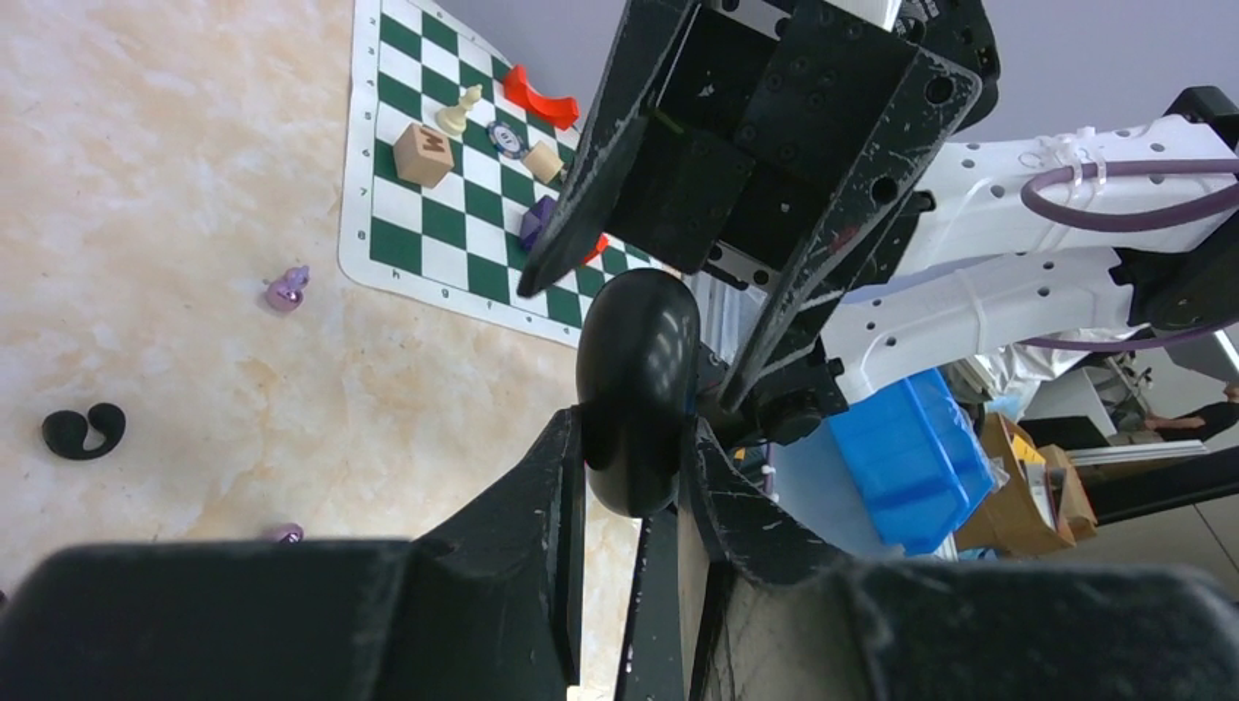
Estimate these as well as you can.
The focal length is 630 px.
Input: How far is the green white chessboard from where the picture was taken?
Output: Close to 469 millimetres.
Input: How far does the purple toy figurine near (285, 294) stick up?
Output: It's 20 millimetres tall.
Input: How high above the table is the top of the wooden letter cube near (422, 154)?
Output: It reaches 33 millimetres.
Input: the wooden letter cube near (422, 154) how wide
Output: Around 43 millimetres across.
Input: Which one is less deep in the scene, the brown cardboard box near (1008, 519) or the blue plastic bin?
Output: That's the blue plastic bin.
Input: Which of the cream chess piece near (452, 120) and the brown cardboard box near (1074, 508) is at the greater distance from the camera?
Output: The brown cardboard box lies farther out.
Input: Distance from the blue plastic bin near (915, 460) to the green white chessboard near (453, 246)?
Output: roughly 556 millimetres
